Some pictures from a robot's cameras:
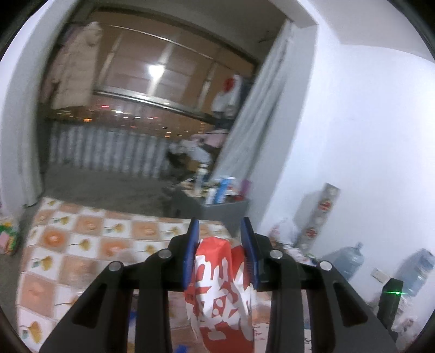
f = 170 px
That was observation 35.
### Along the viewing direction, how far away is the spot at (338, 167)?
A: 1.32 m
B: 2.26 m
A: 1.32 m

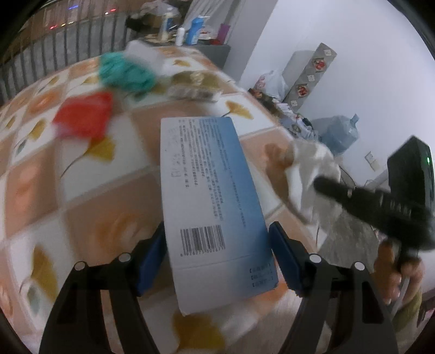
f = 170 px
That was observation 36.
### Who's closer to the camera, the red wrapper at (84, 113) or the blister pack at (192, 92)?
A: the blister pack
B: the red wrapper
B: the red wrapper

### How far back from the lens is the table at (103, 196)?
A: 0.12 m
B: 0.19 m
A: 0.12 m

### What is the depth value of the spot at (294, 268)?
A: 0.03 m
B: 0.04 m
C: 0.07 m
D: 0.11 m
C: 0.07 m

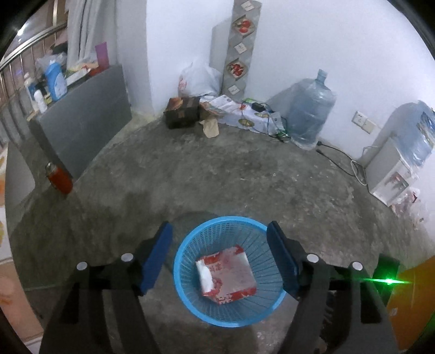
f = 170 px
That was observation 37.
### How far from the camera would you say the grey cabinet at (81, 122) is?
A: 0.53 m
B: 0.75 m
A: 0.53 m

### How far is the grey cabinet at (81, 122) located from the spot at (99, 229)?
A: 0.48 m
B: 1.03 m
A: 0.48 m

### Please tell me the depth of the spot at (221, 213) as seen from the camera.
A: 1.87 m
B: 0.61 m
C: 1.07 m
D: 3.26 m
B: 0.61 m

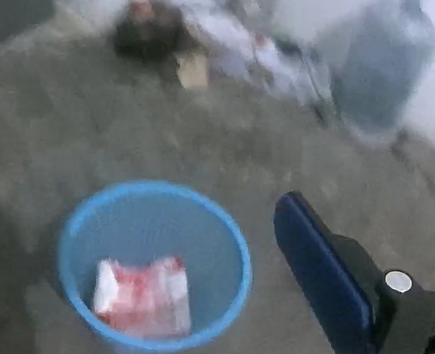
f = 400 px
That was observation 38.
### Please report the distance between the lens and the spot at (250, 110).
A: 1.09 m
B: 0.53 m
A: 1.09 m

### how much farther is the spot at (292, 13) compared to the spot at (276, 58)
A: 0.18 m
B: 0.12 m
A: 0.18 m

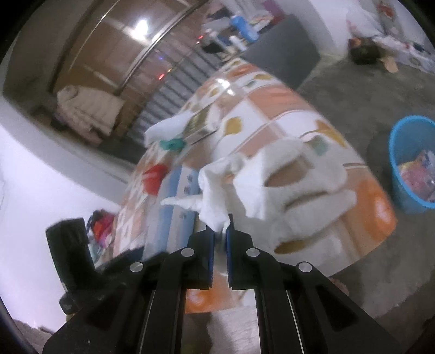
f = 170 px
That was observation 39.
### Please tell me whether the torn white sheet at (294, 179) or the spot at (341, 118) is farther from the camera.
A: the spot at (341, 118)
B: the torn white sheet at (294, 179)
A: the spot at (341, 118)

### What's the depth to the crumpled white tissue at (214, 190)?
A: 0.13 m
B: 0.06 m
A: 0.13 m

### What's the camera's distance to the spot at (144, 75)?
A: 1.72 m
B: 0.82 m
A: 1.72 m

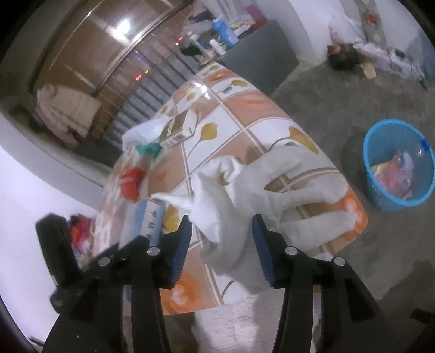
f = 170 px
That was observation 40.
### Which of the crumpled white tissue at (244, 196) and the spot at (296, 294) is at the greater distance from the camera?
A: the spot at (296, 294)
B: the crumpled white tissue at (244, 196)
B: the crumpled white tissue at (244, 196)

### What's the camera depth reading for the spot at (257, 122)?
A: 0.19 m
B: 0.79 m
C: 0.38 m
A: 0.19 m

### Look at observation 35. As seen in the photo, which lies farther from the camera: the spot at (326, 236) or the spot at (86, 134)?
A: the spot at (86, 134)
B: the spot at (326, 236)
A: the spot at (86, 134)

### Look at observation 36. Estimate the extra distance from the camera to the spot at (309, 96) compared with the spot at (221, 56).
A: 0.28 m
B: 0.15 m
A: 0.28 m

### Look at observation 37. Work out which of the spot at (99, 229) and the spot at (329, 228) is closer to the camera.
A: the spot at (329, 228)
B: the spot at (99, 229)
B: the spot at (99, 229)

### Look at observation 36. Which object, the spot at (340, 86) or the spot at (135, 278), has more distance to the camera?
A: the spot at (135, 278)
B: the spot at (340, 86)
B: the spot at (340, 86)

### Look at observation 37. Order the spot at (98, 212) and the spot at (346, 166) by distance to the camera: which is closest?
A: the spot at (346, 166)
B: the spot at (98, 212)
B: the spot at (98, 212)

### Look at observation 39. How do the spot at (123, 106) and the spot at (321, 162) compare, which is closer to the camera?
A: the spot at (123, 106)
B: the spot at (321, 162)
B: the spot at (321, 162)

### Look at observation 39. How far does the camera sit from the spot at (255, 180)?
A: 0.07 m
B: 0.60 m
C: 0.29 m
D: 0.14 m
D: 0.14 m

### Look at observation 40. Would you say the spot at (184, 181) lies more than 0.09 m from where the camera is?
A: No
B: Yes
B: Yes

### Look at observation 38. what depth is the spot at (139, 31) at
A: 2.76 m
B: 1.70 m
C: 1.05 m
C: 1.05 m

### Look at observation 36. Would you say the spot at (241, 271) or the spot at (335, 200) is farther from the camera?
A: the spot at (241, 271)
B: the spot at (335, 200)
B: the spot at (335, 200)

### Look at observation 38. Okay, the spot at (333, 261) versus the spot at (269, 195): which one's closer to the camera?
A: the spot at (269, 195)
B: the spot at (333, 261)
B: the spot at (333, 261)

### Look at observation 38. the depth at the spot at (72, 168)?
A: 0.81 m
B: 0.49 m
A: 0.81 m

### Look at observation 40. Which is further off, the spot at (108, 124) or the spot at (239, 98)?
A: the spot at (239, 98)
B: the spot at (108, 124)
B: the spot at (108, 124)

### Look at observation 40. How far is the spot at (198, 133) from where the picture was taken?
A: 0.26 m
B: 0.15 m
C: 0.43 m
A: 0.26 m

